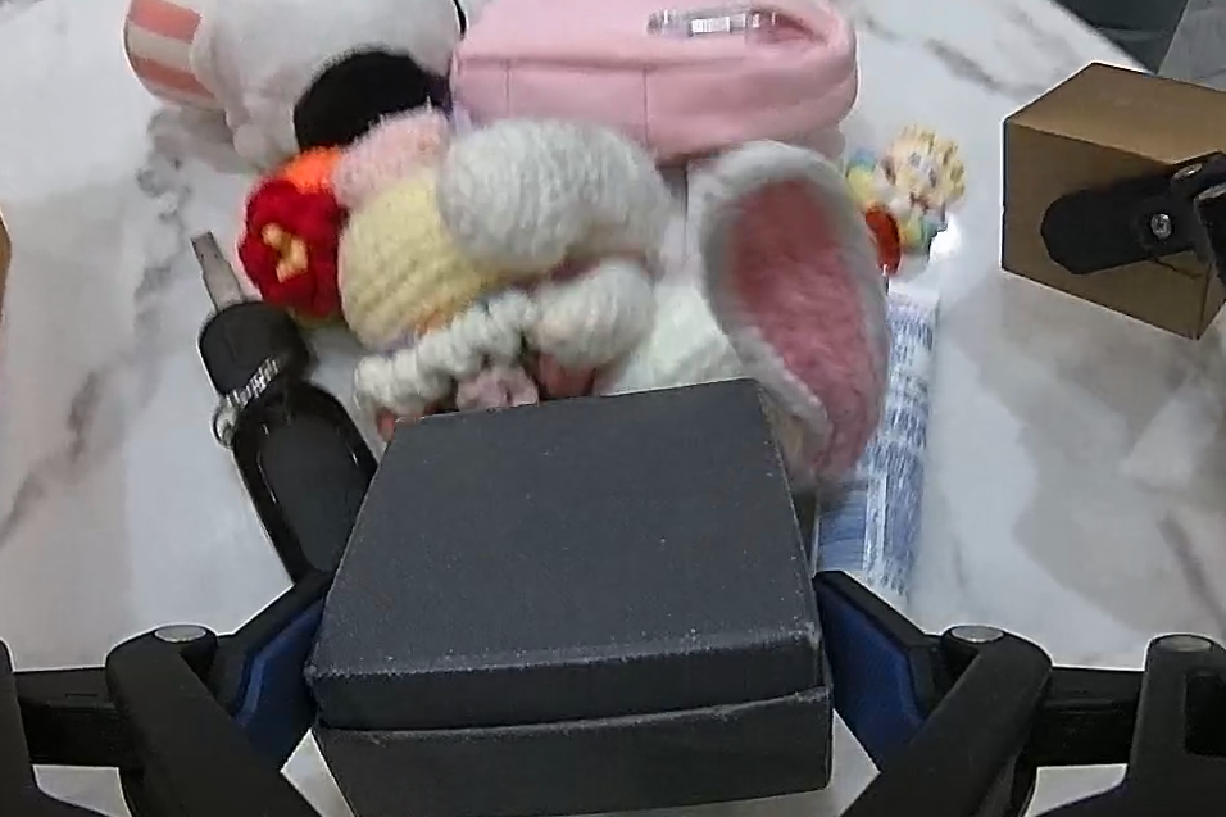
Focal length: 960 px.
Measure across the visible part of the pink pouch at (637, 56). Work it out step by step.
True size ≈ 12.1 cm
Edges: (470, 27), (855, 94)
Size in pixels = √((855 − 470)² + (94 − 27)²) = 391 px
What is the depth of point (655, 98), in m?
0.268
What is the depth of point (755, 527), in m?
0.130
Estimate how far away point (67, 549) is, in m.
0.210
